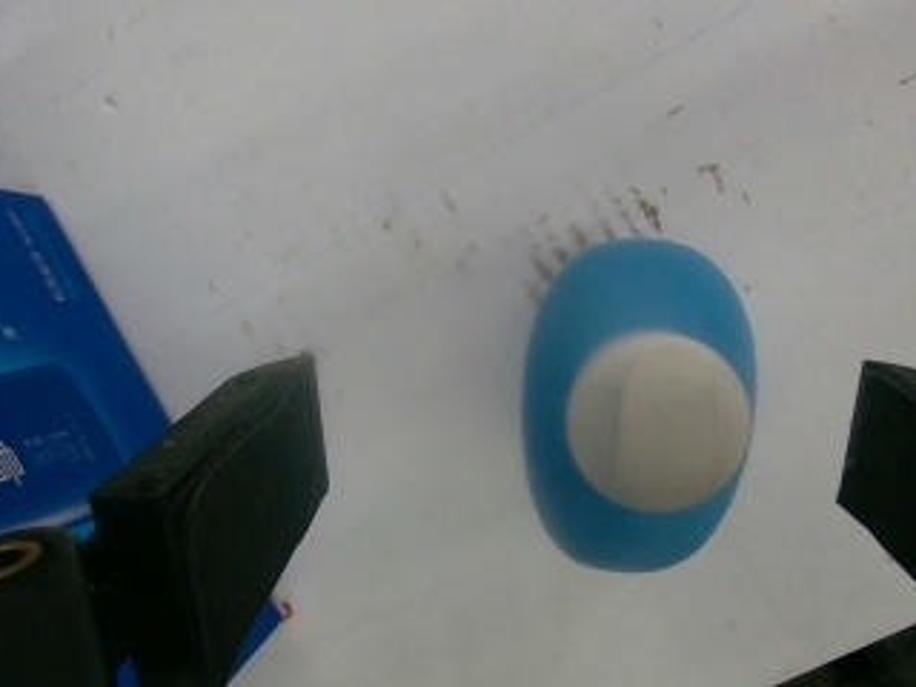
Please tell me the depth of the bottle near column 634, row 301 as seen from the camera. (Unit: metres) It's roughly 0.128 metres from the lens.
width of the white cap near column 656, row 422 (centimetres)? About 3.1 centimetres.
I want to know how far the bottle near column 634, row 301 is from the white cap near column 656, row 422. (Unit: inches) approx 1.3 inches
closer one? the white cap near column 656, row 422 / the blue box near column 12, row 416 That would be the white cap.
